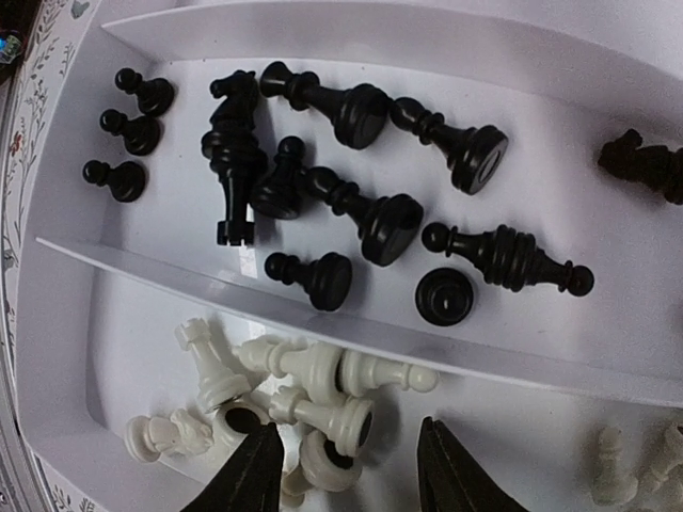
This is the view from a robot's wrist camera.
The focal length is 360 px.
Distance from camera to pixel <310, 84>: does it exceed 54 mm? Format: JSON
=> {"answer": true}
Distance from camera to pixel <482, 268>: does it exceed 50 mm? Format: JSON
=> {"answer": true}
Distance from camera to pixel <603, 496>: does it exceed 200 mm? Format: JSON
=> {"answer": false}
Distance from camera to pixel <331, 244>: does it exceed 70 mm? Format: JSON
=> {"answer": true}
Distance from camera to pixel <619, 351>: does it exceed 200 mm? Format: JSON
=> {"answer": false}
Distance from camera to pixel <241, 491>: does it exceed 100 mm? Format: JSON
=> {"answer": false}
